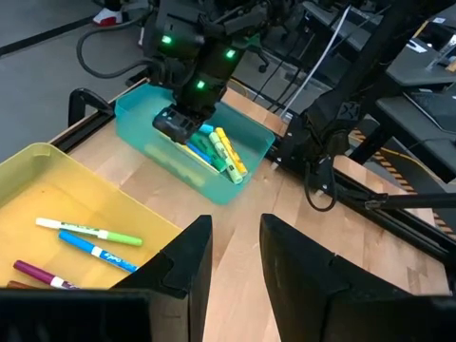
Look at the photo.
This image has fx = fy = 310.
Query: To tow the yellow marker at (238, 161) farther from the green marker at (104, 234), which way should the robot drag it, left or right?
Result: right
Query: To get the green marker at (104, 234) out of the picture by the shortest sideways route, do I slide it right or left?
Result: left
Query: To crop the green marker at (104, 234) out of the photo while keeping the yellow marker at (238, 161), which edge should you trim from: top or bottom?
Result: bottom
